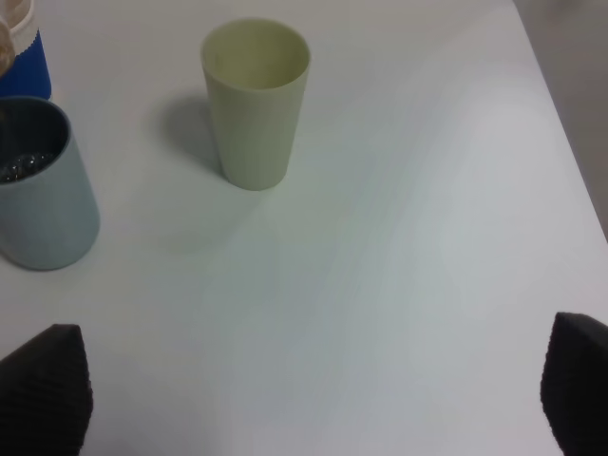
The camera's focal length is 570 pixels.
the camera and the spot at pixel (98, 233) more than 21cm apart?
Yes.
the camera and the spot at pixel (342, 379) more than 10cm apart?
Yes.
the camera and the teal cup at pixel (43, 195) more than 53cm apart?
No.
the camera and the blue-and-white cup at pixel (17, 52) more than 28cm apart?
Yes.
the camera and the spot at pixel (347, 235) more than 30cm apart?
Yes.
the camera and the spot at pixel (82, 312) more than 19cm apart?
Yes.
